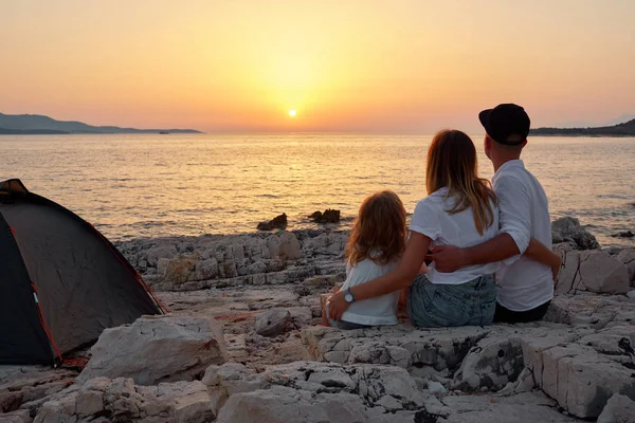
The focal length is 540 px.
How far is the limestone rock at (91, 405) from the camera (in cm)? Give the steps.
Endpoints: (75, 404), (103, 404)
Actual span ~ 19.4 cm
Span in the image = 103 - 75 = 28 px
Distance from the camera = focal length * actual span / span in the image = 540 * 19.4 / 28 = 374.1 cm
